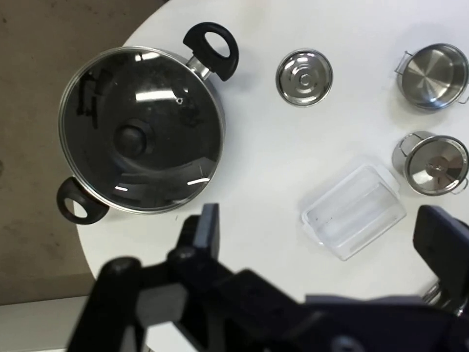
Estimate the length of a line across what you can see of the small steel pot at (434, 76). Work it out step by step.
True size ≈ 9.9 cm
Opposite edges: (425, 47), (443, 108)
Size in the image = √((443 - 425)² + (108 - 47)²) = 64 px
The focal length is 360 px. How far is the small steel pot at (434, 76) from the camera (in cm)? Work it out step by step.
Distance = focal length × true size / size in the image = 360 × 9.9 / 64 = 55.7 cm
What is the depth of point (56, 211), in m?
1.54
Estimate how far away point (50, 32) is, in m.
1.31
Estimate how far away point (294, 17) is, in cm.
56.9
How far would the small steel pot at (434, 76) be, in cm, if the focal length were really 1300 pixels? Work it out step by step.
Distance = focal length × true size / size in the image = 1300 × 9.9 / 64 = 201.1 cm
